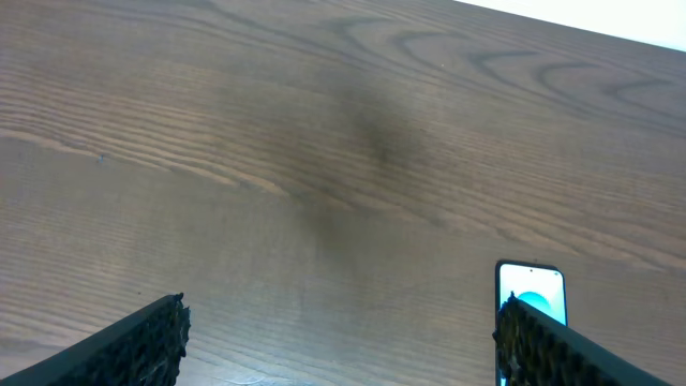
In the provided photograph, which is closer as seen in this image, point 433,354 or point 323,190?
point 433,354

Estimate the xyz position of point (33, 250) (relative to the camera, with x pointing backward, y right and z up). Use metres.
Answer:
(-0.348, -0.315, -0.058)

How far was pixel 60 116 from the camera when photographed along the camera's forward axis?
397 mm

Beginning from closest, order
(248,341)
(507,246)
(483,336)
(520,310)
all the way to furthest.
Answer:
(520,310) → (248,341) → (483,336) → (507,246)

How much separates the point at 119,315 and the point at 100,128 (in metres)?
0.213

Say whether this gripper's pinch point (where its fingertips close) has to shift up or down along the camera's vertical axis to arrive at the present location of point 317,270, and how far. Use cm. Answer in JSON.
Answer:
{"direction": "down", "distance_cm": 4.8}

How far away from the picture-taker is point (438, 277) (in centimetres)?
37.8

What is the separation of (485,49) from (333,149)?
0.882 ft

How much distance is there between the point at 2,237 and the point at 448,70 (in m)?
0.544

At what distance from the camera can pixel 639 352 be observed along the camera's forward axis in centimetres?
37.1

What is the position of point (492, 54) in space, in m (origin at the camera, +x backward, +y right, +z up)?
(-0.487, 0.207, 0.196)

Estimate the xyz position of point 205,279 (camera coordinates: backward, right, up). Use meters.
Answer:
(-0.355, -0.143, -0.088)

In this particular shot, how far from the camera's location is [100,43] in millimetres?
434

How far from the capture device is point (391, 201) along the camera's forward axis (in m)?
0.401

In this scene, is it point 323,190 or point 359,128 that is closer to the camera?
point 323,190

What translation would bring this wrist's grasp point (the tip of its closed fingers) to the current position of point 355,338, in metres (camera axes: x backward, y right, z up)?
(-0.255, 0.011, -0.112)

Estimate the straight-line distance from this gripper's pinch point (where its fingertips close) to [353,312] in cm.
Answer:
27.8

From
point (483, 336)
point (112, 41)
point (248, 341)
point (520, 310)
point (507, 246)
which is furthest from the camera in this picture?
point (112, 41)

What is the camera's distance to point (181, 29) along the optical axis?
45.3 centimetres

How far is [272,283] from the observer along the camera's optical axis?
0.360 metres

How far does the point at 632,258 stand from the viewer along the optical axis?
40.6 centimetres

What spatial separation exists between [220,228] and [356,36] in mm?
310

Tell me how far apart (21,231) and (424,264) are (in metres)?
0.421

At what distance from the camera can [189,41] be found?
44.8 cm

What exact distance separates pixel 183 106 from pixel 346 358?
339 millimetres

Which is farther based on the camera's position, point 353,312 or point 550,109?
point 550,109

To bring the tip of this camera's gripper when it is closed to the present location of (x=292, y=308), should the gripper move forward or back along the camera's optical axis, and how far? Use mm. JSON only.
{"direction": "forward", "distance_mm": 258}
